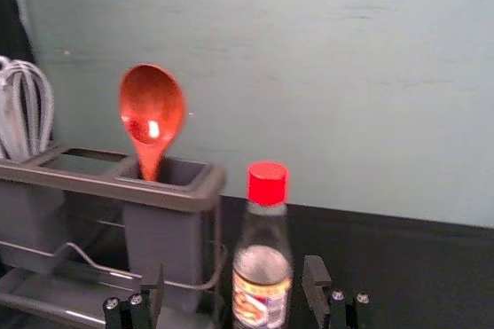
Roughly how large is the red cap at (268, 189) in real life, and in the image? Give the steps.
Actual size ~ 3.3 cm
Edges: (268, 161), (268, 205)
Apparent size = 205 - 161 = 44 px
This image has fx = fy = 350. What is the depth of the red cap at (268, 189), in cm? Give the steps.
Depth = focal length * actual size / apparent size = 350 * 3.3 / 44 = 26.2 cm
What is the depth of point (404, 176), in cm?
77.2
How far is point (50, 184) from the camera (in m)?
0.272
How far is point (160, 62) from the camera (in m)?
0.817
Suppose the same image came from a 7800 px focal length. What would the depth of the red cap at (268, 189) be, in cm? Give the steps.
Depth = focal length * actual size / apparent size = 7800 * 3.3 / 44 = 585.0 cm
